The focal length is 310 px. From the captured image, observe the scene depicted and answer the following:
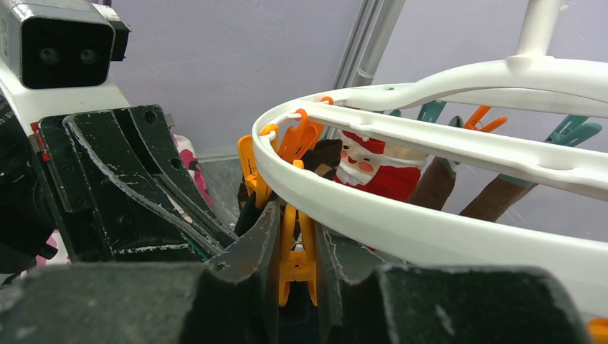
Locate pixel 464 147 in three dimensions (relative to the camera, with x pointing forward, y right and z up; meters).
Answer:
(0.138, 0.073, 0.011)

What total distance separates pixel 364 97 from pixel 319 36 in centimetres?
47.3

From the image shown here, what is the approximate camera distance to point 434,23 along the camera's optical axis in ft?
1.862

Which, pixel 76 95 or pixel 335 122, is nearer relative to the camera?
pixel 76 95

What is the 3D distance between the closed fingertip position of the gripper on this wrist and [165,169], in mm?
80

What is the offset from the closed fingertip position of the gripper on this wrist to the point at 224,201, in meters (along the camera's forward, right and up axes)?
(0.495, -0.161, -0.043)

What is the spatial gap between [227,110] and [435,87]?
22.70 inches

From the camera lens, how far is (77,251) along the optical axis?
0.532 feet

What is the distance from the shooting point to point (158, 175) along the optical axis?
167 millimetres

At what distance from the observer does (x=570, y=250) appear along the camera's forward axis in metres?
0.073

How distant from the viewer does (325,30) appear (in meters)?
0.686

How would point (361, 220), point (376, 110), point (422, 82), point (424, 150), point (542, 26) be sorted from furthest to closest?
point (376, 110) > point (422, 82) > point (542, 26) > point (424, 150) > point (361, 220)

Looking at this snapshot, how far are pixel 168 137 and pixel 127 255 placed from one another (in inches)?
2.70

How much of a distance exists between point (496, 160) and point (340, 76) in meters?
0.695

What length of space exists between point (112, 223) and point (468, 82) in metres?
0.239

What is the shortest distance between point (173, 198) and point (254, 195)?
0.251 feet

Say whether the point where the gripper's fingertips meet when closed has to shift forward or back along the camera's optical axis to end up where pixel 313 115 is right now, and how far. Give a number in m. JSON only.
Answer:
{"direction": "forward", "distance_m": 0.082}

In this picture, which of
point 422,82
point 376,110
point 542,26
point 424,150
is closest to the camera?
point 424,150

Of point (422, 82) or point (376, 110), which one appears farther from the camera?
point (376, 110)

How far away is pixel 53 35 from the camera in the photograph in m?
0.146

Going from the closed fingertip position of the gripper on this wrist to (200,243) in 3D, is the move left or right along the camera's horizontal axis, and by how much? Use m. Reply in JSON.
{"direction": "left", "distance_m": 0.048}

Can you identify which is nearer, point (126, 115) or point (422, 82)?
point (126, 115)

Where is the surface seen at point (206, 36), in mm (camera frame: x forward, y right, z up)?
(597, -186, 264)

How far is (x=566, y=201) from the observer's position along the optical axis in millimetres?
414

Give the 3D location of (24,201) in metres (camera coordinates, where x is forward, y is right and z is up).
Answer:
(0.216, -0.195, -0.020)

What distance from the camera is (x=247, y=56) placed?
0.657 m

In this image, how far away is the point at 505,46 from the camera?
0.468 metres
